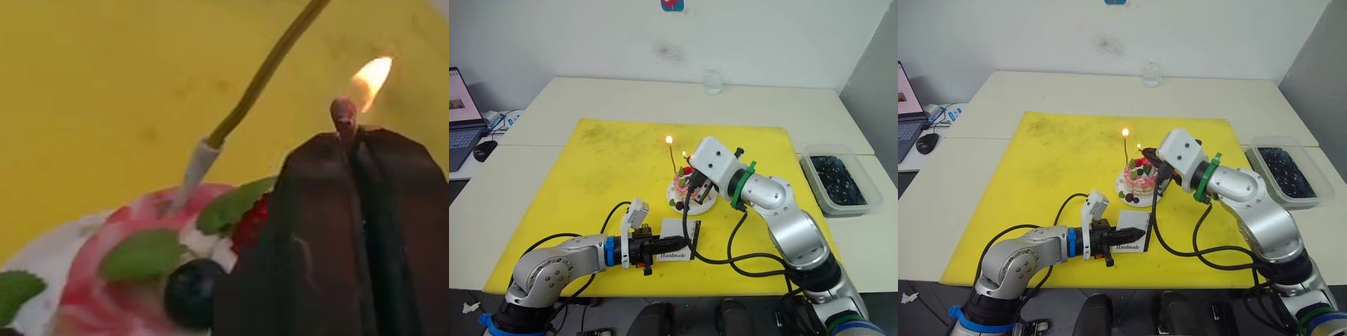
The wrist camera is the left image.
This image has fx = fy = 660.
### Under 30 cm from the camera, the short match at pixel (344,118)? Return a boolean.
true

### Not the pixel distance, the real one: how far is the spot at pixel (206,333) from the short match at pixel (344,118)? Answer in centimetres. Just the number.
6.3

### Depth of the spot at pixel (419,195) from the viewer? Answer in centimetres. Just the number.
7.6

